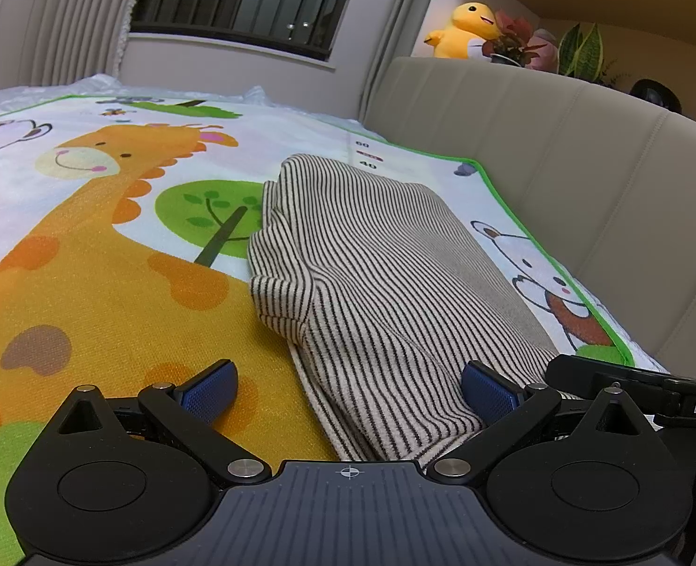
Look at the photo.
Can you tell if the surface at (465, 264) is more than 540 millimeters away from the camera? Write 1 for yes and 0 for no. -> 0
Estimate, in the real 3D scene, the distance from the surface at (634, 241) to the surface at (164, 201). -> 569 millimeters
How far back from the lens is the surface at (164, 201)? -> 251 millimeters
